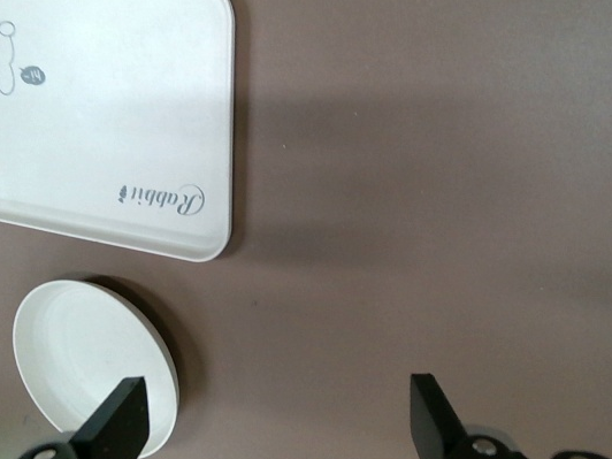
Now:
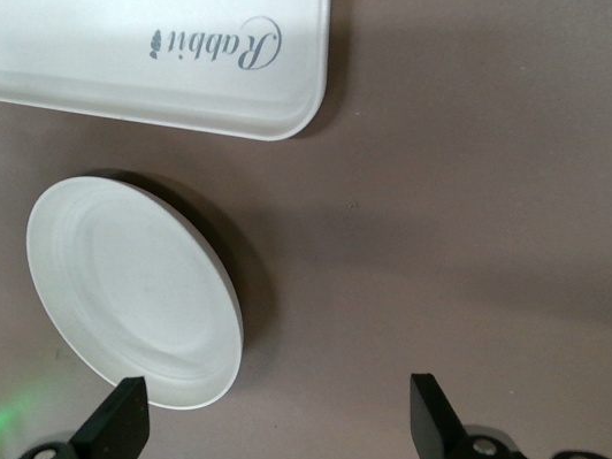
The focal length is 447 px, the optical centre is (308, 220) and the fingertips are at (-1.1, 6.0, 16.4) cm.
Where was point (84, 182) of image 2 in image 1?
[63, 284]
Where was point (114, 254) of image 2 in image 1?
[82, 336]
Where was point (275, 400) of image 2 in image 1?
[205, 450]
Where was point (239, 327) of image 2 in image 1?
[176, 390]
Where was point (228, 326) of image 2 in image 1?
[167, 390]
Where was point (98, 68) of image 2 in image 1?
[79, 204]
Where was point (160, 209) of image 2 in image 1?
[119, 303]
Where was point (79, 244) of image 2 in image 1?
[55, 329]
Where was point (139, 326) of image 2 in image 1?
[99, 391]
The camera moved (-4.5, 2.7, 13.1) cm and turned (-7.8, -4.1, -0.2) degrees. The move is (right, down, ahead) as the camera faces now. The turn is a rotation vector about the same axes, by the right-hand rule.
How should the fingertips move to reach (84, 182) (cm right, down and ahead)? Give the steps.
In image 1: (63, 284)
Lens distortion: small
Without the rotation = (63, 284) rotated by (7.8, 4.1, 0.2) degrees = (105, 221)
Disparity in y = 221 - 182 = 39 px
Pixels from centre = 221 - 220 = 1 px
Depth = (focal length × move down - pixels from centre × move ahead) / disparity = (447 × 2.7 - 1 × 13.1) / 39 = (1206.9 - 13.1) / 39 = 1193.8 / 39 = 30.6 cm
Right of the camera ≈ -15.5 cm
Down from the camera ≈ -2.6 cm
Offset = (right, down, depth) - fingertips = (-15.5, -2.6, 30.6) - (-1.1, 6.0, 16.4) = (-14.4, -8.6, 14.2) cm
Between the fingers? no
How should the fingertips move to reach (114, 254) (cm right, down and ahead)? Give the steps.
In image 1: (82, 336)
Lens distortion: small
Without the rotation = (82, 336) rotated by (7.8, 4.1, 0.2) degrees = (126, 270)
Disparity in y = 270 - 254 = 16 px
Pixels from centre = 270 - 220 = 50 px
Depth = (focal length × move down - pixels from centre × move ahead) / disparity = (447 × 2.7 - 50 × 13.1) / 16 = (1206.9 - 655) / 16 = 551.9 / 16 = 34.5 cm
Right of the camera ≈ -15.1 cm
Down from the camera ≈ 2.7 cm
Offset = (right, down, depth) - fingertips = (-15.1, 2.7, 34.5) - (-1.1, 6.0, 16.4) = (-14.0, -3.3, 18.1) cm
Between the fingers? no
